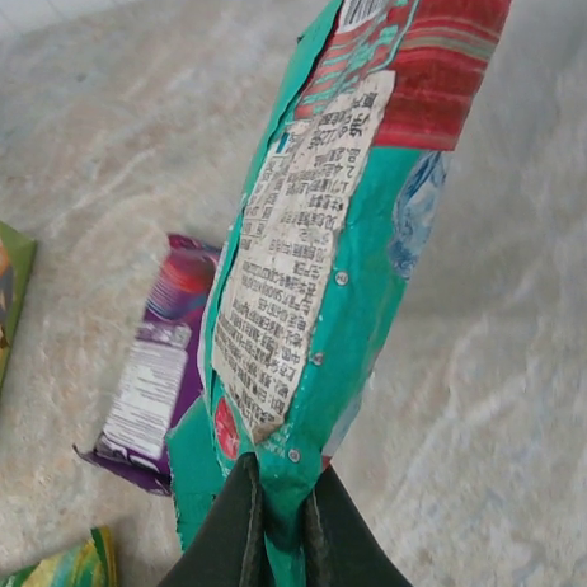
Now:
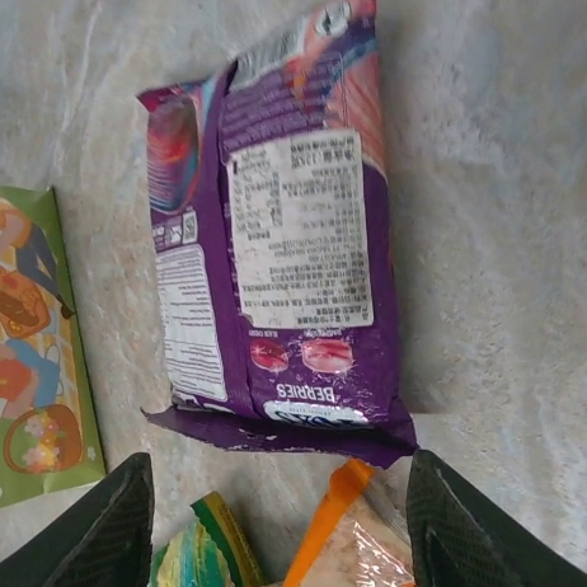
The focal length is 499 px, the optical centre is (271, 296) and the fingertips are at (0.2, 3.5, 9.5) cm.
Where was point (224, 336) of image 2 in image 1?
[178, 414]
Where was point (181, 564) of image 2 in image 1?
[53, 578]
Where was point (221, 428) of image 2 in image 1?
[138, 479]
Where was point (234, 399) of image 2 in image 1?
[166, 459]
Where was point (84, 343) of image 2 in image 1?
[8, 374]
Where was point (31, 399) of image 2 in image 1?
out of view
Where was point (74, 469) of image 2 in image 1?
out of view
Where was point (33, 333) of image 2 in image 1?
out of view
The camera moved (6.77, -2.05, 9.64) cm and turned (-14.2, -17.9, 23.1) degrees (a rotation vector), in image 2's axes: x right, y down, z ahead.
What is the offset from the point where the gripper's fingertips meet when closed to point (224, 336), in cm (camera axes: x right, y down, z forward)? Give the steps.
In image 1: (178, 414)
Lens distortion: small
Without the rotation = (178, 414) rotated by (14.2, 17.9, -23.1) degrees = (360, 286)
Disparity in x = 360 - 224 = 136 px
Pixels from centre = 360 - 271 = 89 px
Depth = (focal length * move right - pixels from centre * move ahead) / disparity = (499 * 6.77 - 89 * 9.64) / 136 = (3378.23 - 857.96) / 136 = 2520.27 / 136 = 18.5 cm
Right of the camera = (x - centre x) * depth / focal length = (224 - 271) * 18.5 / 499 = -1.7 cm
Down from the camera = (y - centre y) * depth / focal length = (336 - 296) * 18.5 / 499 = 1.5 cm
From the fingertips = (right, down, depth) - fingertips = (-1.7, 1.5, 18.5) - (0.2, 3.5, 9.5) = (-1.9, -2.0, 9.0) cm
If I closed now, would that point be between the fingertips? no
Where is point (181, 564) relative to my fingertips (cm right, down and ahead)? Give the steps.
In image 1: (53, 578)
Lens distortion: small
Without the rotation = (53, 578) rotated by (14.2, 17.9, -23.1) degrees = (315, 448)
Disparity in x = 315 - 181 = 134 px
Pixels from centre = 315 - 271 = 44 px
Depth = (focal length * move right - pixels from centre * move ahead) / disparity = (499 * 6.77 - 44 * 9.64) / 134 = (3378.23 - 424.16) / 134 = 2954.07 / 134 = 22.0 cm
Right of the camera ~ -4.1 cm
Down from the camera ~ 11.9 cm
From the fingertips = (right, down, depth) - fingertips = (-4.1, 11.9, 22.0) - (0.2, 3.5, 9.5) = (-4.3, 8.4, 12.5) cm
If I closed now, would that point be between the fingertips? no
